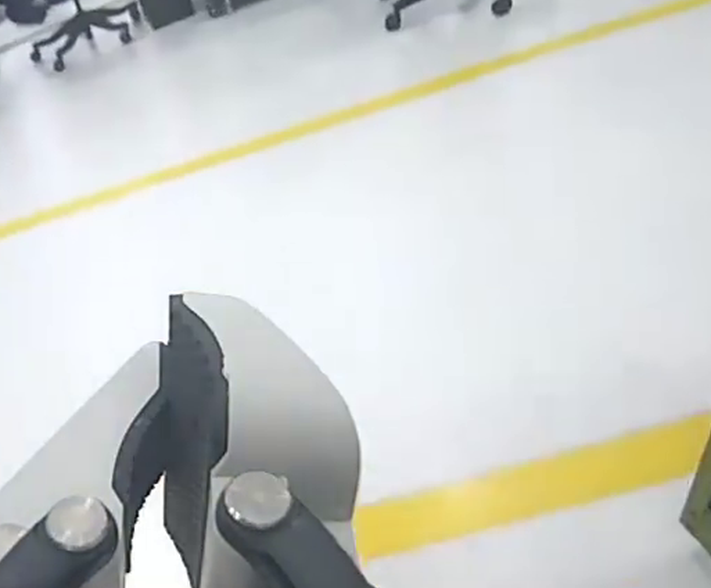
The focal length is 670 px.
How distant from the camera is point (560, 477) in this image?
114.8cm

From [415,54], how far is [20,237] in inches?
60.63

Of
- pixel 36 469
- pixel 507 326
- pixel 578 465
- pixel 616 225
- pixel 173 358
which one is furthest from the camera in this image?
pixel 616 225

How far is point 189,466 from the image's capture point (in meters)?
0.106

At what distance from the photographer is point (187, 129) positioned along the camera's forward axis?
95.70 inches

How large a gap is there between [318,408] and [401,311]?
141.9 centimetres

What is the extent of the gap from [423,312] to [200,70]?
1856mm

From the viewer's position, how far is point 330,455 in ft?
0.322

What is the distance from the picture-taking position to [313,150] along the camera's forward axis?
2153 millimetres

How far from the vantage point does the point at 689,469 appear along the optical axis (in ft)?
3.739

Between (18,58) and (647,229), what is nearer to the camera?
(647,229)

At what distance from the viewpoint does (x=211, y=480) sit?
94mm

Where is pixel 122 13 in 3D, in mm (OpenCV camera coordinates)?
(-1198, -1460, 3343)

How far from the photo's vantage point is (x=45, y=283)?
181.0cm

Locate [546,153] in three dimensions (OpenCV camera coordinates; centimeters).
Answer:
(47.6, -36.0, 191.6)

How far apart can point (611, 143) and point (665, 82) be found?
355 millimetres

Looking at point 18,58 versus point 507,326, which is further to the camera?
point 18,58

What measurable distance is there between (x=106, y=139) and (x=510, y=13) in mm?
1584

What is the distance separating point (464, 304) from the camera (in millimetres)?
1506

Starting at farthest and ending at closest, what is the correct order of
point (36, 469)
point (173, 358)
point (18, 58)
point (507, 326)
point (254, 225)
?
point (18, 58) → point (254, 225) → point (507, 326) → point (173, 358) → point (36, 469)

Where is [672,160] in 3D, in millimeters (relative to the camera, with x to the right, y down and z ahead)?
(735, -312, 1806)

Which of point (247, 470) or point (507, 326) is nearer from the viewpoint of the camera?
point (247, 470)

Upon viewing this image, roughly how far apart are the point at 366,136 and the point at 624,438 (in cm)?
127.4
